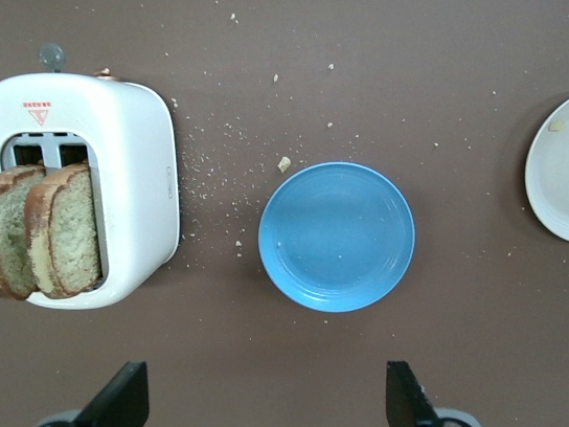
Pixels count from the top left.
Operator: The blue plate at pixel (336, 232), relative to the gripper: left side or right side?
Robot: Right.
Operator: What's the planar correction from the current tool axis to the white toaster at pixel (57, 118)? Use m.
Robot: 0.197 m left, 0.131 m up.
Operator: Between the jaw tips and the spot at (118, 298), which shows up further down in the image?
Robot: The jaw tips.
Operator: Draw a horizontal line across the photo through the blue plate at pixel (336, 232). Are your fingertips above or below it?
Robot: Below.
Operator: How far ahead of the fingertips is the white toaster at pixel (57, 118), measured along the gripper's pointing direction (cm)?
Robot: About 19.8 cm.
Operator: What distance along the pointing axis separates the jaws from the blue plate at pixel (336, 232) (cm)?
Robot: About 37.1 cm.
